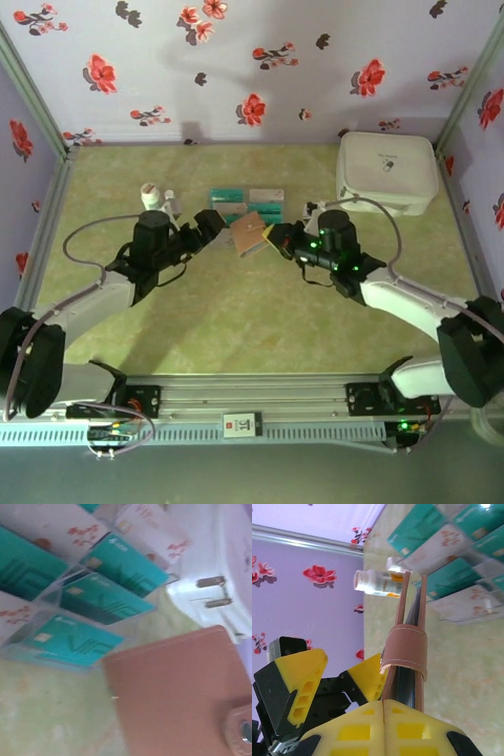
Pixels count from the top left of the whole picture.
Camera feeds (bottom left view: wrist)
Prompt: Quick one: depth of the spot at 245,662?
(A) 77.5cm (B) 36.0cm
Response: (A) 77.5cm

Prompt: Which is closer: the white case at 220,563, the spot at 171,682?
(A) the white case at 220,563 (B) the spot at 171,682
Response: (B) the spot at 171,682

Prompt: The spot at 111,536 or the spot at 226,580, farther from camera?
(A) the spot at 226,580 (B) the spot at 111,536
Response: (A) the spot at 226,580

Prompt: Depth to the spot at 124,691, please.
(A) 4.1cm (B) 7.7cm (C) 2.2cm (D) 14.6cm
Response: (D) 14.6cm

Prompt: depth from camera for the spot at 10,508
(A) 30.5cm (B) 17.5cm (C) 93.2cm (D) 53.3cm
Response: (B) 17.5cm

Prompt: Camera-to-spot at 67,520 range?
(A) 81.7cm (B) 9.6cm (C) 19.6cm (D) 40.0cm
Response: (C) 19.6cm

Prompt: How far is the white case at 220,563 to the spot at 111,536?
(A) 26.3cm (B) 17.7cm
Response: (A) 26.3cm

Prompt: From the spot at 226,580, how far is the spot at 124,691?
(A) 33.9cm (B) 10.6cm (C) 23.1cm (D) 15.7cm
Response: (A) 33.9cm

